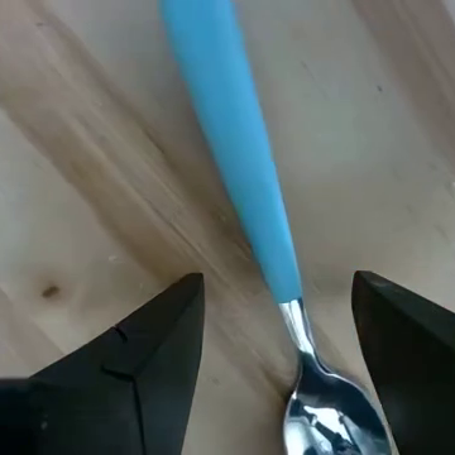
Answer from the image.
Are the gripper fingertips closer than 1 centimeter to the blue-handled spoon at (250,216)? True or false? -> false
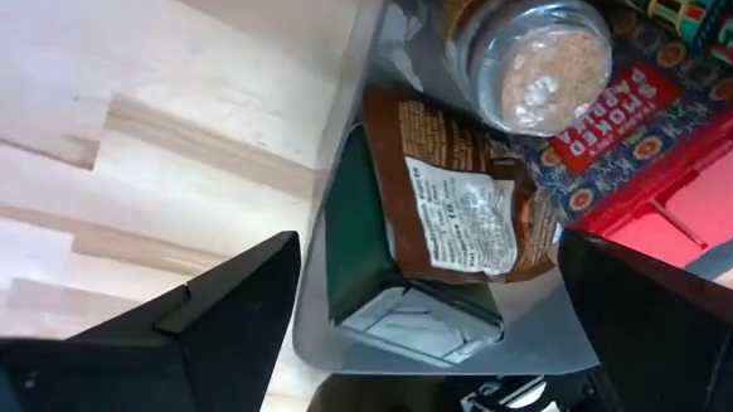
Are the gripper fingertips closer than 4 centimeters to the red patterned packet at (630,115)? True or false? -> false
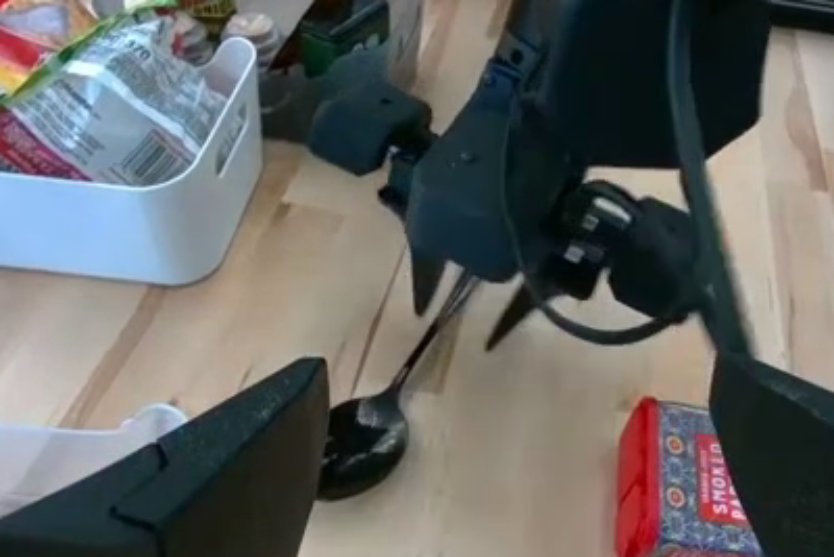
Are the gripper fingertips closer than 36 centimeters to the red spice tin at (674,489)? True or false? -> true
